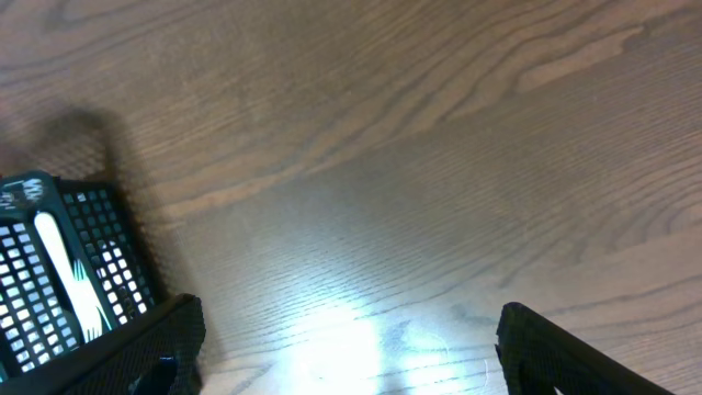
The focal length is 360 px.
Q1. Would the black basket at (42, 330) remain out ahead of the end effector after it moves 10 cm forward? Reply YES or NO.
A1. YES

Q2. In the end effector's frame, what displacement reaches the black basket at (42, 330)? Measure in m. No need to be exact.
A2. Go 0.32 m left, 0.21 m down and 0.20 m forward.

